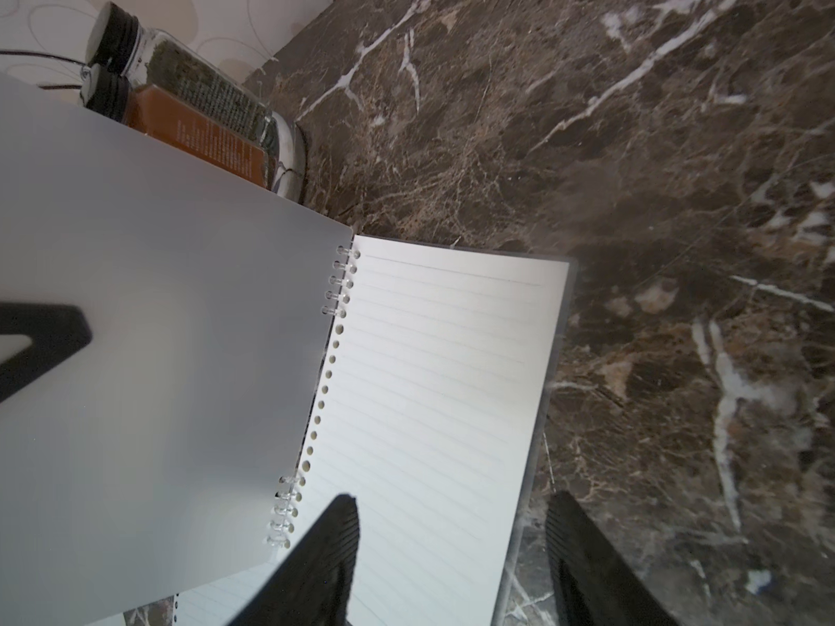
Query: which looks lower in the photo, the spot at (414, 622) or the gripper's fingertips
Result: the spot at (414, 622)
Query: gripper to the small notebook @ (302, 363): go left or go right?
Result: left
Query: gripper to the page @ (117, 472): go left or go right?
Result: left
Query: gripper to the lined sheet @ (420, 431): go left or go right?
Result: left
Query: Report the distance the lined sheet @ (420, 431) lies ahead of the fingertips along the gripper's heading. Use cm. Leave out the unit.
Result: 8.7
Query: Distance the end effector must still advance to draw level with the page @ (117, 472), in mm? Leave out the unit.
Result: 48
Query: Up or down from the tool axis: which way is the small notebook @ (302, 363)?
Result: down
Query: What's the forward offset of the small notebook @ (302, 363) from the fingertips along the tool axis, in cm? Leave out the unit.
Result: 12.7
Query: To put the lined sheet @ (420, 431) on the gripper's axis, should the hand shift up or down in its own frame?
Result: down
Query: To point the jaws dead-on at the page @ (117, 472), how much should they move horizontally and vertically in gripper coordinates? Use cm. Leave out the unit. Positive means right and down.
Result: (-15.4, 4.5)
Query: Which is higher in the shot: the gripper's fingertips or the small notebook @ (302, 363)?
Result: the small notebook @ (302, 363)
